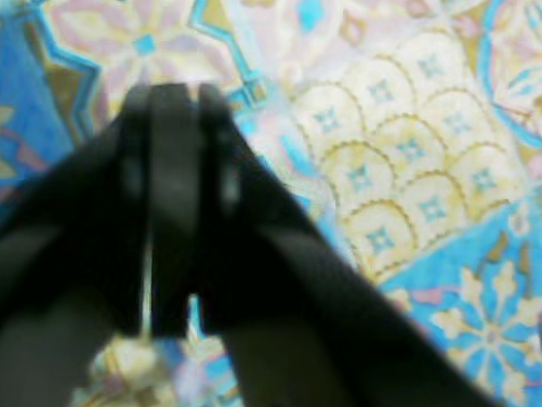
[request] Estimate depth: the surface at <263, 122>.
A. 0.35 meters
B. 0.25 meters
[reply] B
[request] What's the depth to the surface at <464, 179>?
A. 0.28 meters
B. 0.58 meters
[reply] A
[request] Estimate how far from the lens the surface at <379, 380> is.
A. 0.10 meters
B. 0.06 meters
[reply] B
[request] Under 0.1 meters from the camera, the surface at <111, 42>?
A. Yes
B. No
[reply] B
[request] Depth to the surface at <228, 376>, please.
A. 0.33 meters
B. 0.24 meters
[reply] B
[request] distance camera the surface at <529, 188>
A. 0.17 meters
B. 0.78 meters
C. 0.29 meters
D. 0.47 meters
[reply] C
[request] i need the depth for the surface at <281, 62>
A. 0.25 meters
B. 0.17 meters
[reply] A
